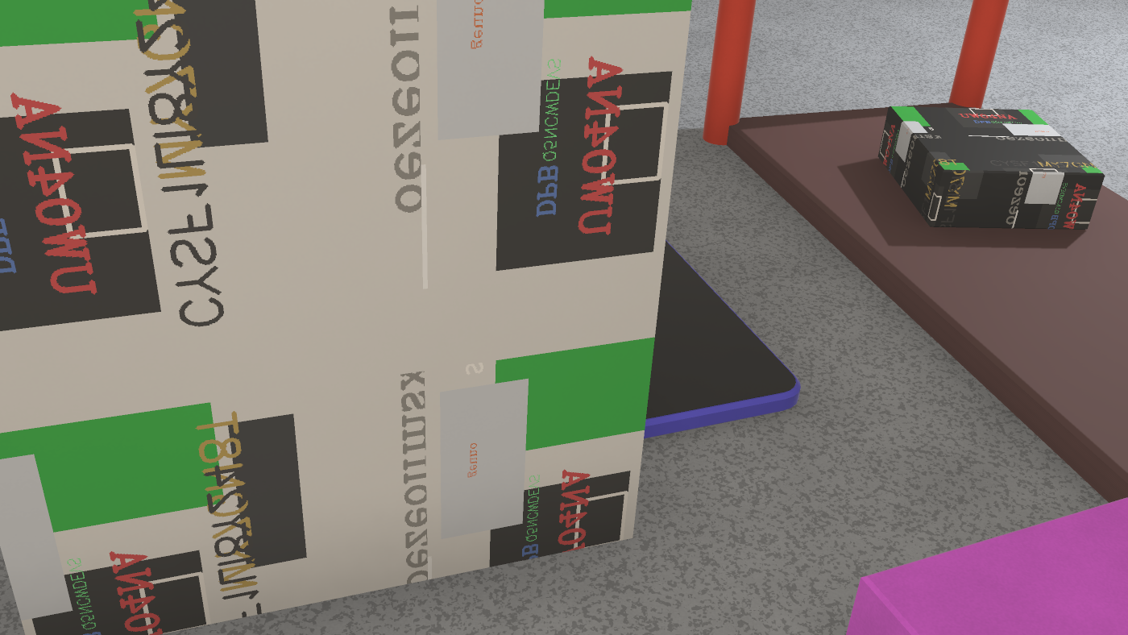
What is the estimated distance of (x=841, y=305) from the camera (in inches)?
18.50

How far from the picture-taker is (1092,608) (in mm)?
276

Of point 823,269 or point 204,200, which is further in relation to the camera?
point 823,269

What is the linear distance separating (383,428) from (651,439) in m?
0.123

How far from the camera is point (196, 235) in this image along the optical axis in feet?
0.809

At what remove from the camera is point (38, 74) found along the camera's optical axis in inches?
8.62

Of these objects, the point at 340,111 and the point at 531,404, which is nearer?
the point at 340,111

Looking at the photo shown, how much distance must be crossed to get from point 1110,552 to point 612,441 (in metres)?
0.134

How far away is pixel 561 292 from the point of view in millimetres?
286

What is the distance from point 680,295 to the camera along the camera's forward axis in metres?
0.454

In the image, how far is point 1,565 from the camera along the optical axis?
32.0cm

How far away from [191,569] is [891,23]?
2.258 ft

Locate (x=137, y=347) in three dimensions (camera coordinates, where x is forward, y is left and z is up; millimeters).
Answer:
(256, 97, -7)

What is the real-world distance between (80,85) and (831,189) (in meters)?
0.391

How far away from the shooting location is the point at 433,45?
0.242 metres

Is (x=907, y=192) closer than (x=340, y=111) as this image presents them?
No

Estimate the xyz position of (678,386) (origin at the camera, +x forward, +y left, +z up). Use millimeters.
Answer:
(399, -40, -24)

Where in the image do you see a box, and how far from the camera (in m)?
[989, 168], 0.501 m
